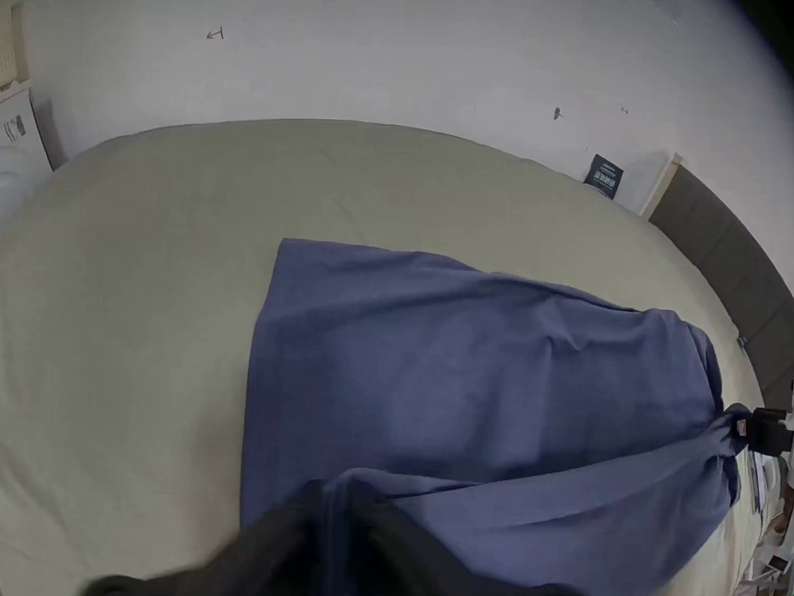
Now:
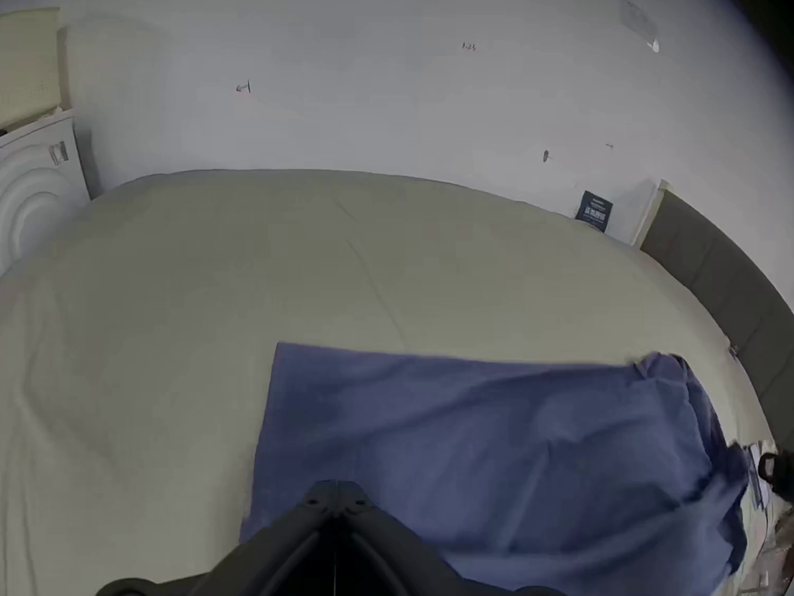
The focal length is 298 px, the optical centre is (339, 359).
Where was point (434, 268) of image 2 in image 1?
[443, 234]
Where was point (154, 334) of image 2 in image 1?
[92, 337]
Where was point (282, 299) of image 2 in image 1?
[248, 279]
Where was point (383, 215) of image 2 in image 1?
[377, 167]
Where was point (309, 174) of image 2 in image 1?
[290, 124]
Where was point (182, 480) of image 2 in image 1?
[132, 542]
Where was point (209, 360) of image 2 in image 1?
[154, 373]
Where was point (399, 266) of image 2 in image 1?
[400, 230]
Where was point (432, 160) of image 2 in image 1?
[431, 109]
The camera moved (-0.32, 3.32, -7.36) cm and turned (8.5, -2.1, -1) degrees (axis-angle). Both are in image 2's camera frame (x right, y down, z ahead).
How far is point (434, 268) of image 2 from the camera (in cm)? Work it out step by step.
In image 1: (443, 234)
Lens distortion: too large to triangulate
Estimated depth ≈ 37.8 cm
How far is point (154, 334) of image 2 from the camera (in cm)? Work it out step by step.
In image 1: (92, 337)
Lens distortion: too large to triangulate
Estimated depth ≈ 27.1 cm
